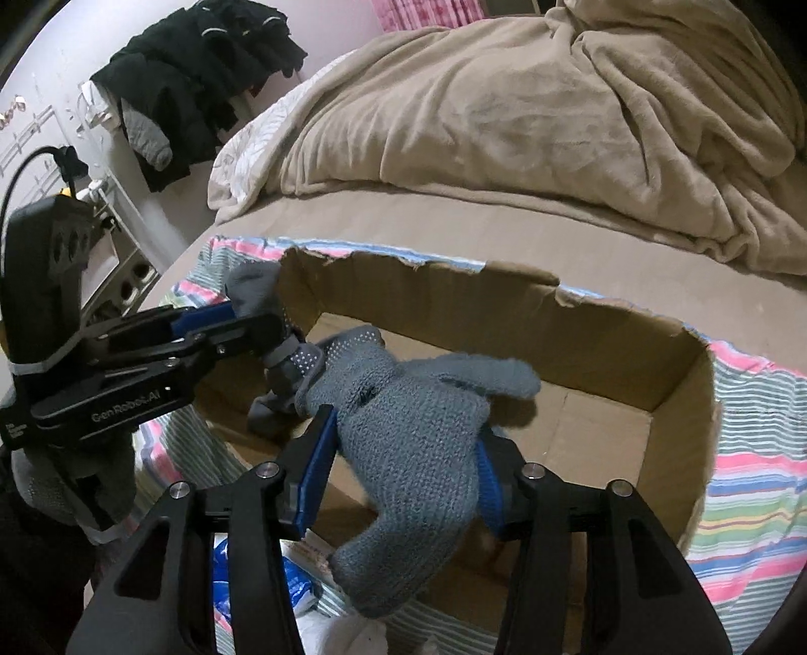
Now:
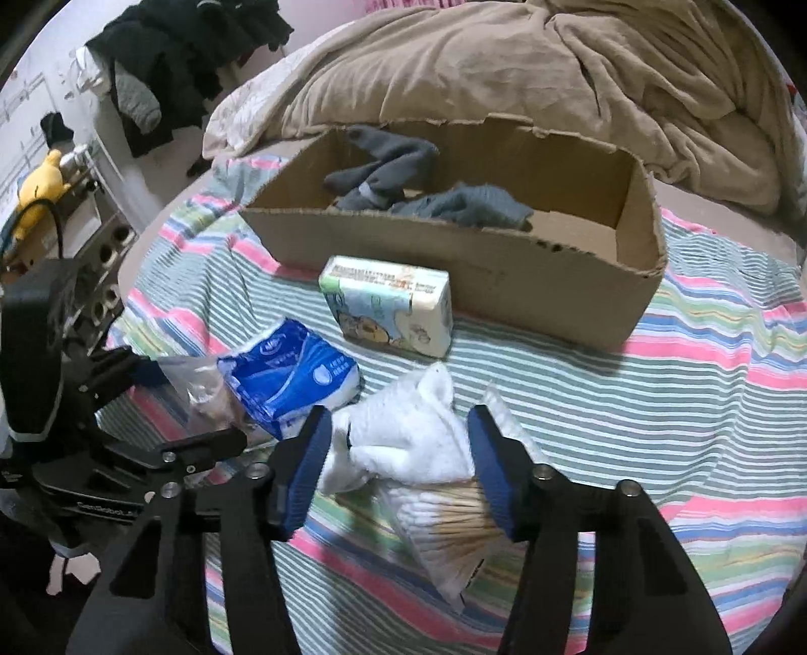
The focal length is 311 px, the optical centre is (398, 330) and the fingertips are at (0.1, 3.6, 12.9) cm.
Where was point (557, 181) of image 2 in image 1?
[584, 359]
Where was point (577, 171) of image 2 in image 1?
[615, 351]
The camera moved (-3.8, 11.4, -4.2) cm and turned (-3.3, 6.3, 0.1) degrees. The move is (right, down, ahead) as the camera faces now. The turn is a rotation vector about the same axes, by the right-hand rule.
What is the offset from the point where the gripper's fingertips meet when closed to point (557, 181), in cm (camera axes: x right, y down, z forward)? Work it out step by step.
Match in image 1: (584, 359)
Lens distortion: too large to triangulate
Estimated depth ≈ 18.5 cm
Right of the camera ≈ 11.5 cm
Down from the camera ≈ -10.7 cm
Offset = (right, down, depth) − fingertips = (11.5, -10.7, 18.5) − (0.1, 3.6, 12.9) = (11.4, -14.3, 5.6) cm
Would the fingertips close on that exact spot? no
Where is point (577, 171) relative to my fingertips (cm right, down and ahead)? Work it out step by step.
Match in image 1: (615, 351)
Lens distortion: too large to triangulate
Estimated depth ≈ 17.1 cm
Right of the camera ≈ 12.5 cm
Down from the camera ≈ -11.1 cm
Offset = (right, down, depth) − fingertips = (12.5, -11.1, 17.1) − (0.1, 3.6, 12.9) = (12.4, -14.7, 4.2) cm
Would the fingertips close on that exact spot? no
